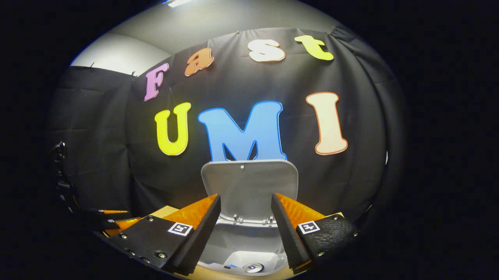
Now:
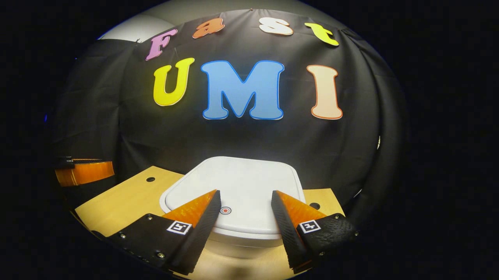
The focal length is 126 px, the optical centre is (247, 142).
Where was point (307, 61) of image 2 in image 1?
[305, 90]
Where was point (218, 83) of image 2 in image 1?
[218, 135]
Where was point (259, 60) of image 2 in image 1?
[255, 103]
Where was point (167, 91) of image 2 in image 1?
[170, 139]
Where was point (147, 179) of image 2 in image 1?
hidden
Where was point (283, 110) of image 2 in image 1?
[287, 154]
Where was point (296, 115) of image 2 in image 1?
[300, 155]
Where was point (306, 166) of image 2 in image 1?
[316, 200]
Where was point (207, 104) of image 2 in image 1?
[211, 156]
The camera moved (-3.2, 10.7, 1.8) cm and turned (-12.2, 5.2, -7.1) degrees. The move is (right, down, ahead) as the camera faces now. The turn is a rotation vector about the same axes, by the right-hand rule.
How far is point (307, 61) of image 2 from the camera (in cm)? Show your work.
Match in image 1: (305, 90)
Lens distortion: too large to triangulate
Depth ≈ 38.4 cm
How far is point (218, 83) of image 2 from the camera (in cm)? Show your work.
Match in image 1: (218, 135)
Lens distortion: too large to triangulate
Depth ≈ 45.1 cm
